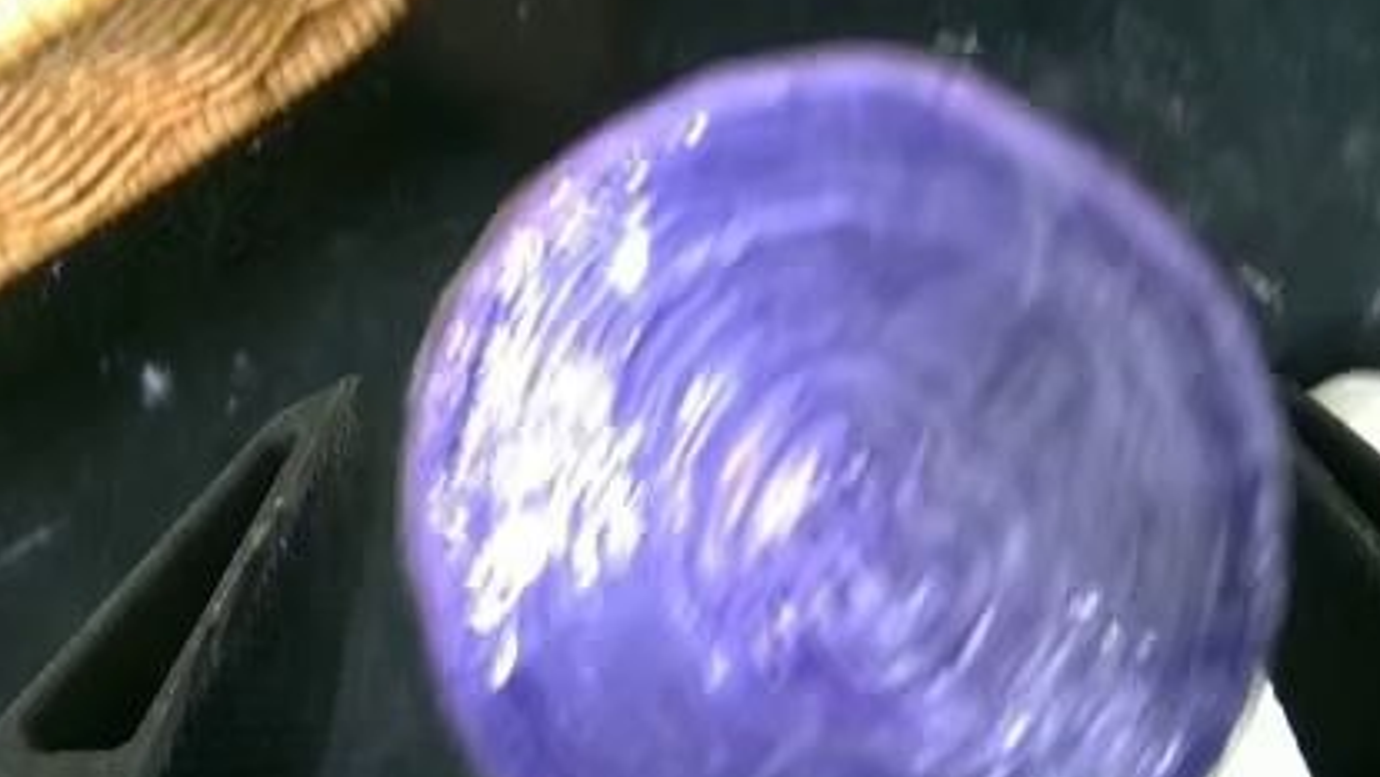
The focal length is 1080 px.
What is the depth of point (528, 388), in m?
0.069
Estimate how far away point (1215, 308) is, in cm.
7.3
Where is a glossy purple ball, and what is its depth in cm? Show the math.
Position in the image: (848, 491)
Edges: (450, 299), (1242, 705)
Apparent span = √((1242 - 450)² + (705 - 299)²) = 890 px
Physical span ≈ 6.0 cm
Depth = focal length × physical span / apparent span = 1080 × 6.0 / 890 = 7.3 cm
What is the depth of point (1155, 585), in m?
0.071
